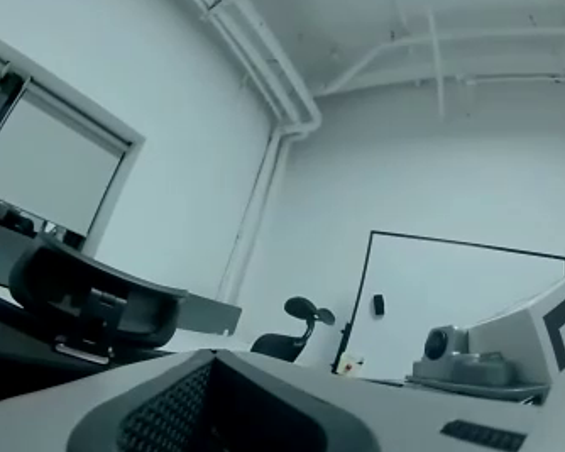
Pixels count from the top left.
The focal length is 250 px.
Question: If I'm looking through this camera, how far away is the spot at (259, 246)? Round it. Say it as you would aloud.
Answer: eight feet

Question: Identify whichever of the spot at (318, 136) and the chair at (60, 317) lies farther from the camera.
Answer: the spot at (318, 136)

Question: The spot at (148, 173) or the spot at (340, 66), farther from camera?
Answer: the spot at (340, 66)

